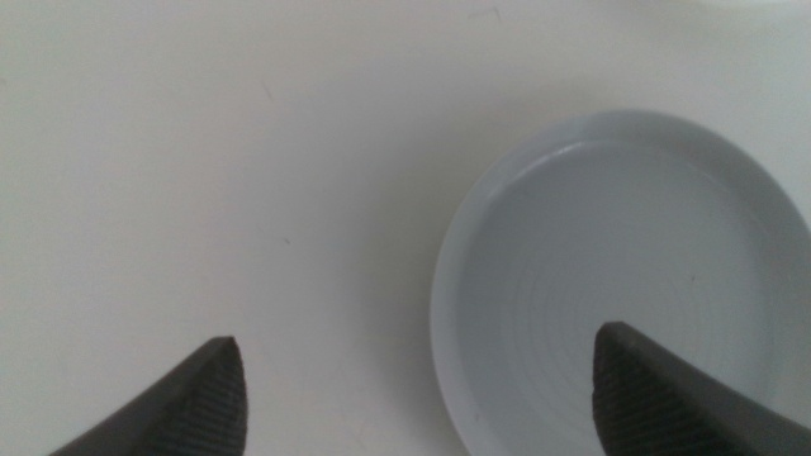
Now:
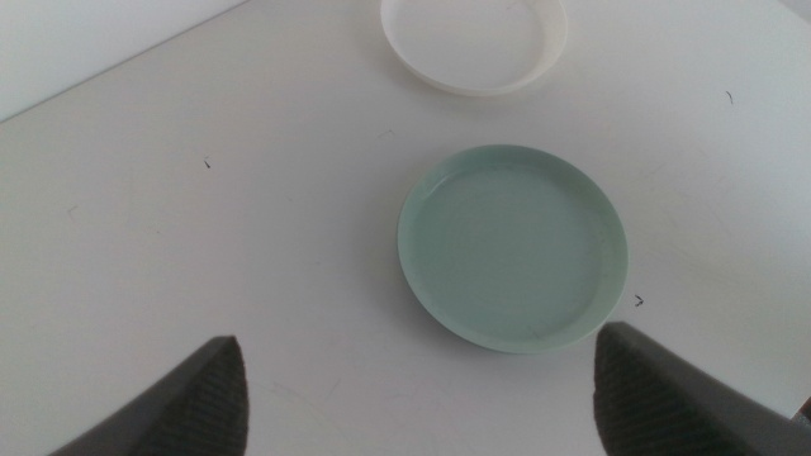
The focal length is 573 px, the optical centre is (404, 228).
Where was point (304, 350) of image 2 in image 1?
hidden
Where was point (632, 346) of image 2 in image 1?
on the gripper
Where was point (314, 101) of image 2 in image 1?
out of view
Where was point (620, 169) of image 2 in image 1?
out of view
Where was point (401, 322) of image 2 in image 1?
[392, 371]
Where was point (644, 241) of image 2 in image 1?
out of view
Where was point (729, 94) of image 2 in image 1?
out of view
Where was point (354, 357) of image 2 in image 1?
[284, 417]
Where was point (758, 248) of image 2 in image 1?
out of view
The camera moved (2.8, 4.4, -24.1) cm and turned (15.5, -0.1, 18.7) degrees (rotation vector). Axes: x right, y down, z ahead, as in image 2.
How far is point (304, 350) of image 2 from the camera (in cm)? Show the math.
Match in image 1: hidden, so can't triangulate
Depth ~ 44.0 cm
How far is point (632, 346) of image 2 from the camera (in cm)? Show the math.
Match in image 1: it moves with the camera, so can't triangulate
Depth ~ 10.4 cm
